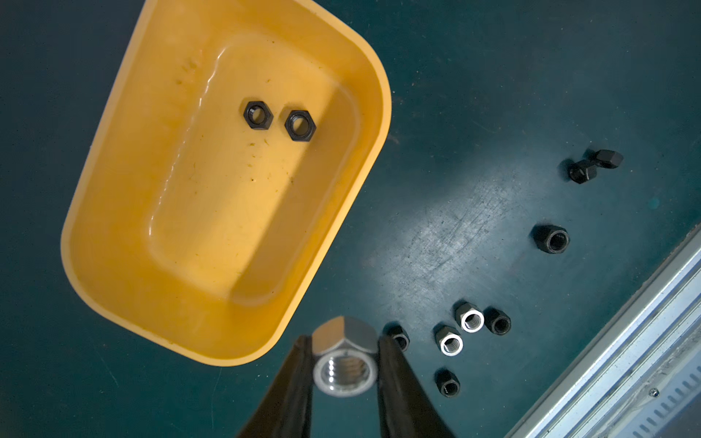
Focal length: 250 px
In the real world, how wide is the silver nut at (344, 339)? Report lengths in millimetres.

21 mm

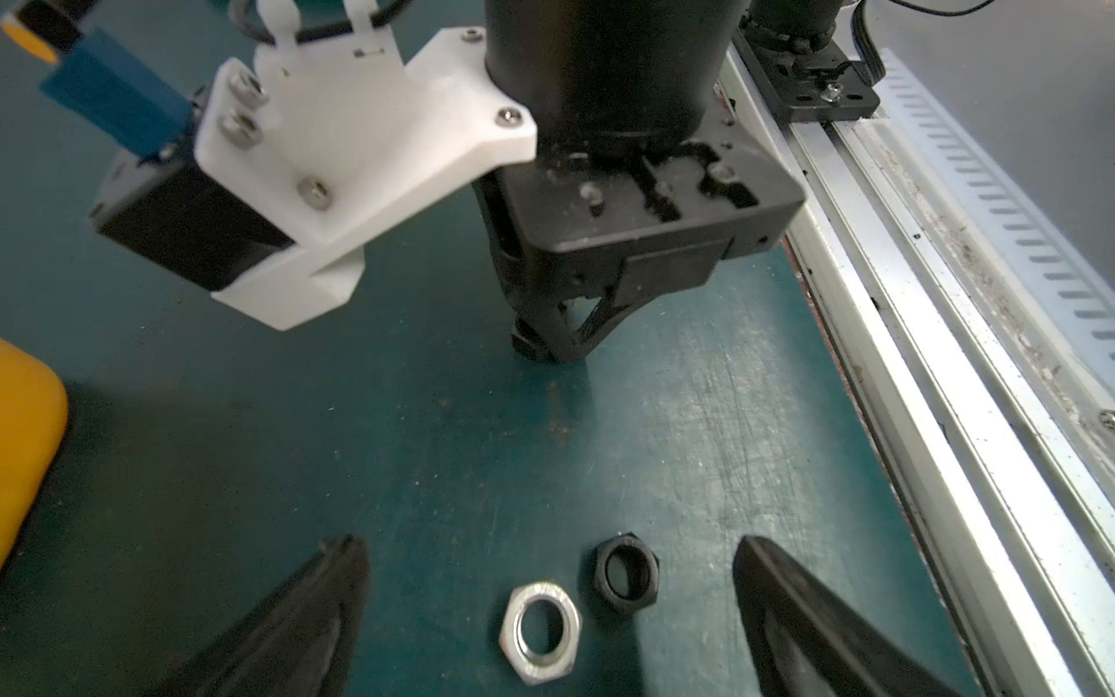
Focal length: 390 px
In the real world, how wide is the black nut at (629, 548)? Report lengths in millimetres.

22 mm

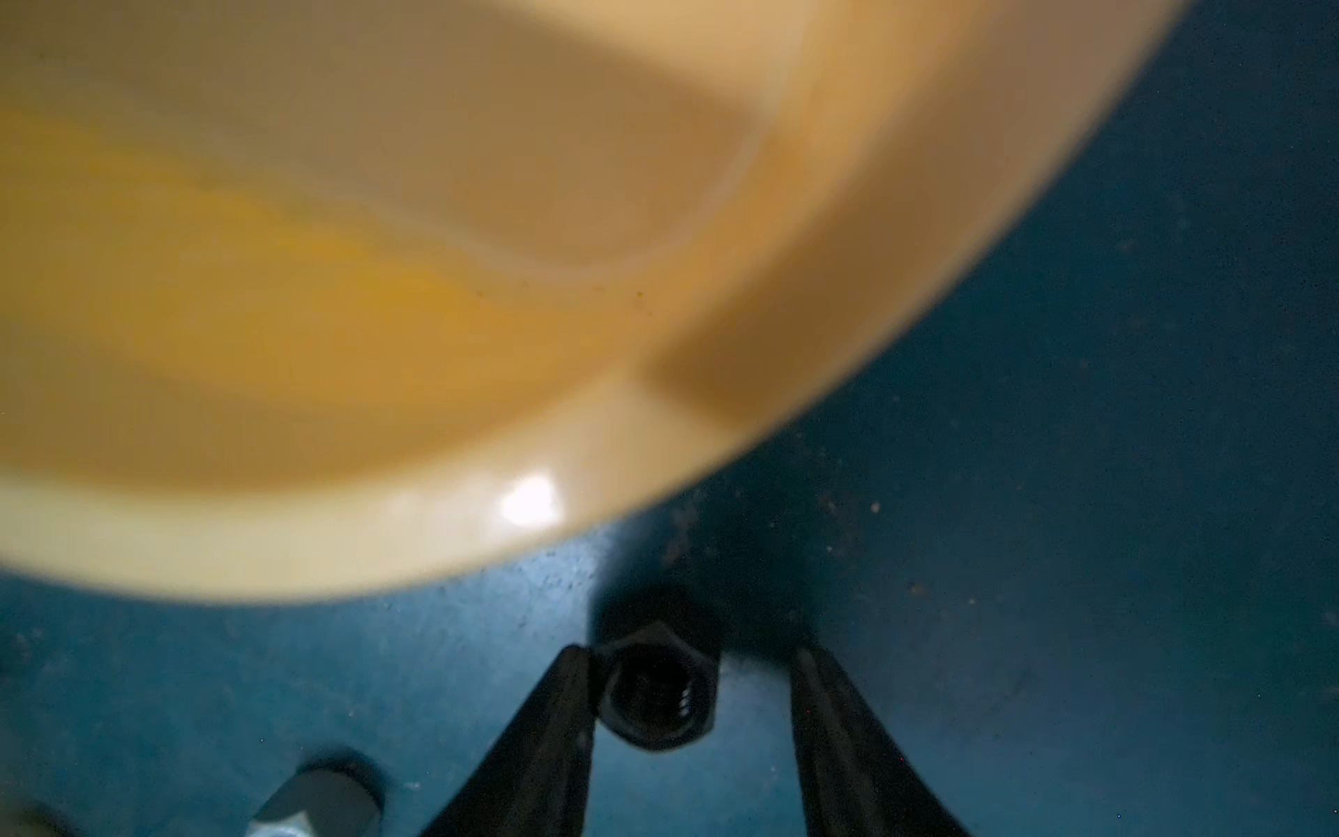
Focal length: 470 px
In the real world, how wide is the gripped black nut at (657, 637)? Report lengths in millimetres.

22 mm

